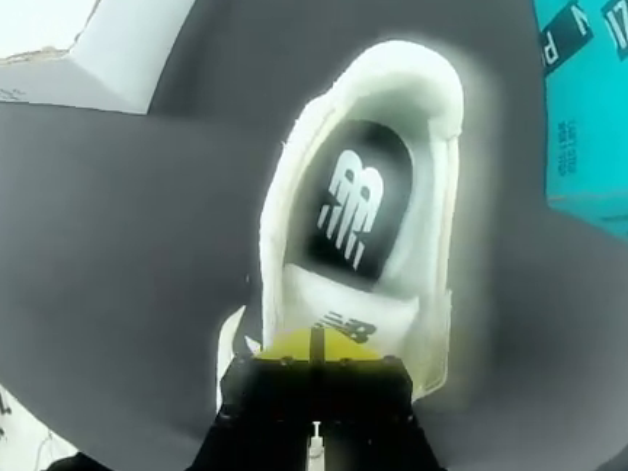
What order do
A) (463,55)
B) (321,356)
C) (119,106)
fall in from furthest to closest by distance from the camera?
1. (463,55)
2. (119,106)
3. (321,356)

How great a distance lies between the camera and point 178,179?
0.200 meters

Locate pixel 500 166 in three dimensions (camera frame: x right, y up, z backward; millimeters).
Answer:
(149, 53, -207)

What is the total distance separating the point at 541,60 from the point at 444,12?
0.114 m

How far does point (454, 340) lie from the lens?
213 millimetres

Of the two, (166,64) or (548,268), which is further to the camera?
(548,268)

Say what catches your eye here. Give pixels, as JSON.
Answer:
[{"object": "tongue", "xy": [335, 313]}, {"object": "shoe", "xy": [368, 98]}]

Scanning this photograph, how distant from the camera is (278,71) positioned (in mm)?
197

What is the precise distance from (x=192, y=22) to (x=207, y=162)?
12.4cm

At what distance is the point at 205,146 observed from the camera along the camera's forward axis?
199 millimetres

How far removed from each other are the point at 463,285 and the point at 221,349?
7.19 inches

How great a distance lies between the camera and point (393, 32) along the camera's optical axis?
7.80 inches

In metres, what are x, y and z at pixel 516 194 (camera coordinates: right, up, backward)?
(0.165, 0.031, -0.209)

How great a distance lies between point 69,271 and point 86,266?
0.080 feet

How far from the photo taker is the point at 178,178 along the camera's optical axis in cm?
20.0

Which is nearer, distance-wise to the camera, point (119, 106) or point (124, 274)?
point (119, 106)

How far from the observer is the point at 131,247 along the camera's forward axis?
7.94 inches

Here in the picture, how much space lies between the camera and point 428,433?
0.218m
